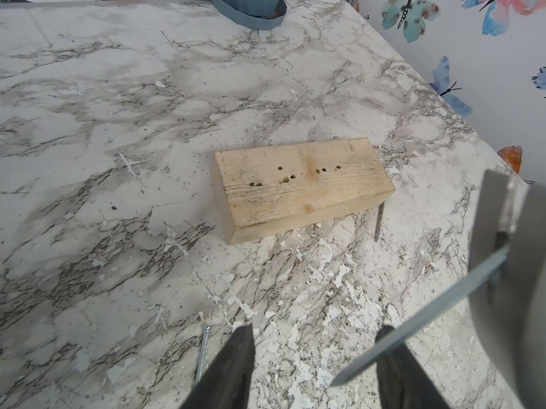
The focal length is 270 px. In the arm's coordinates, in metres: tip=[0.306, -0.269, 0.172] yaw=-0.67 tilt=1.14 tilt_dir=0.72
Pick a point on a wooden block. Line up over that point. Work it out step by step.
Wooden block: pixel (286, 187)
Spot straight below the gripper: (238, 369)
Offset right in the picture ≈ 0.018 m
Offset up in the picture ≈ 0.142 m
Picture right, in the arm's axes = (cos(yaw), sin(yaw)) = (cos(-0.67), sin(-0.67)) = (0.784, -0.621)
Picture up, in the arm's axes = (-sin(yaw), cos(yaw)) = (0.621, 0.784)
Move = offset right * picture right + offset up * picture up = 0.018 * (0.784, -0.621) + 0.142 * (0.621, 0.784) = (0.102, 0.100) m
Target = tip + move = (0.306, -0.269) + (0.102, 0.100) = (0.408, -0.169) m
Length of the move = sqrt(0.102^2 + 0.100^2) = 0.143 m
Already lined up (within 0.02 m)? 0.143 >= 0.02, so no
